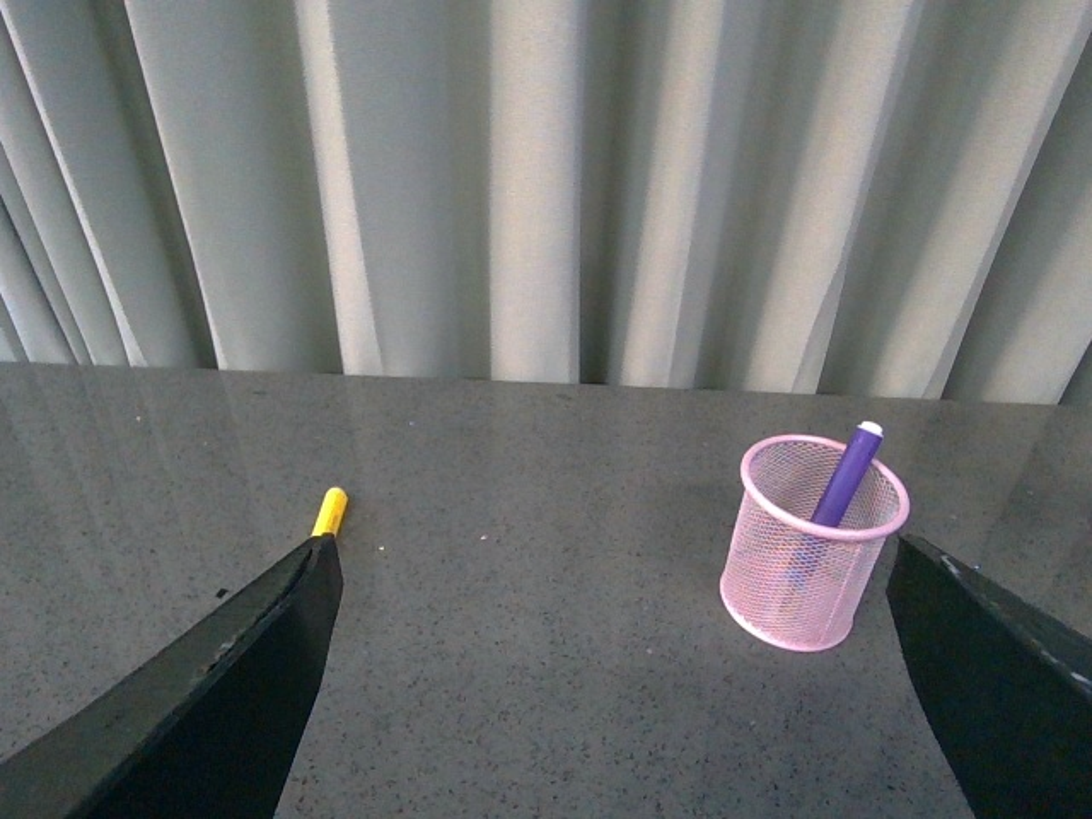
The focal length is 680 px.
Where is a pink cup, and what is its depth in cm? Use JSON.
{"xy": [794, 579], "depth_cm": 36.9}
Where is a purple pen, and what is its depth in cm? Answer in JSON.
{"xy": [850, 470], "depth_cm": 38.6}
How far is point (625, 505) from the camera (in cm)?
50.7
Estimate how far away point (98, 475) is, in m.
0.518
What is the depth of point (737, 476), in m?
0.544
